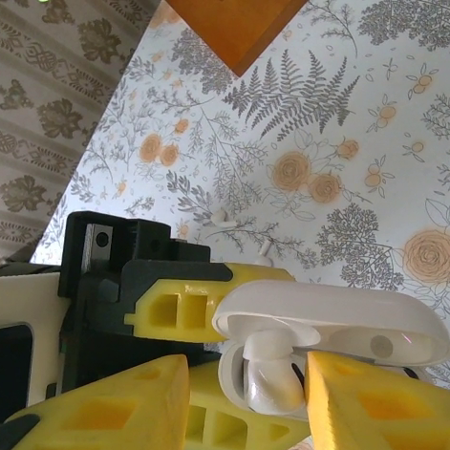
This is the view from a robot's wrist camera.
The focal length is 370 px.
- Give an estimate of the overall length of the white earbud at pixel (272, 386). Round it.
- 1 inch.
